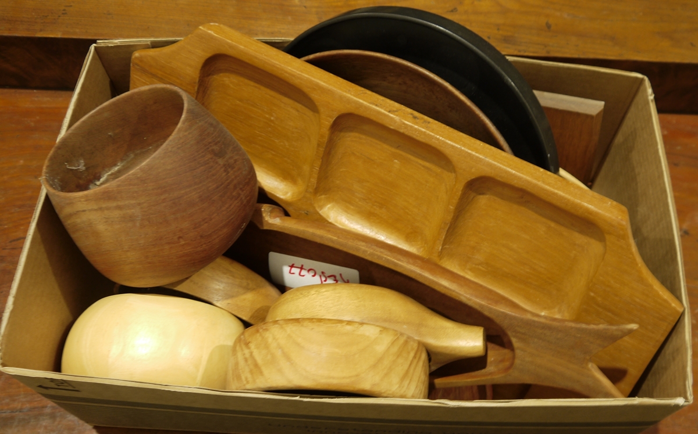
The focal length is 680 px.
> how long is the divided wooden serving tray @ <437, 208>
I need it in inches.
~16.1 in.
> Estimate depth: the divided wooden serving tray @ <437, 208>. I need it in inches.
~19.1 in.
